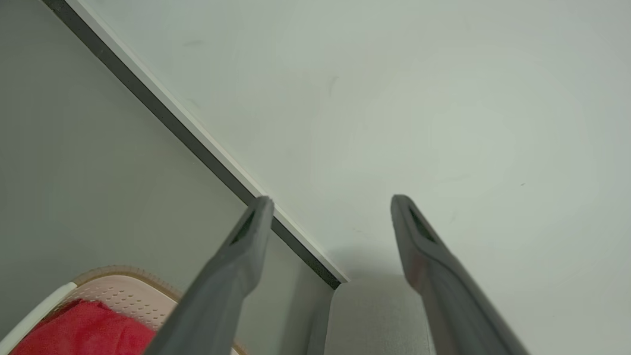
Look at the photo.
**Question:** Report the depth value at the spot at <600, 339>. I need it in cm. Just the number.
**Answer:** 88.4

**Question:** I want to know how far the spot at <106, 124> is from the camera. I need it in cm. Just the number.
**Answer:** 55.4

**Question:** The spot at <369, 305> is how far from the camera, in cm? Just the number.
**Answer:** 62.9

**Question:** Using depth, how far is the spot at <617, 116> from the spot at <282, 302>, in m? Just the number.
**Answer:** 0.804

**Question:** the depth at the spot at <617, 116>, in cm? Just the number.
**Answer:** 50.0

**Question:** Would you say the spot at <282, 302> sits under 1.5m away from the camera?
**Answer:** Yes

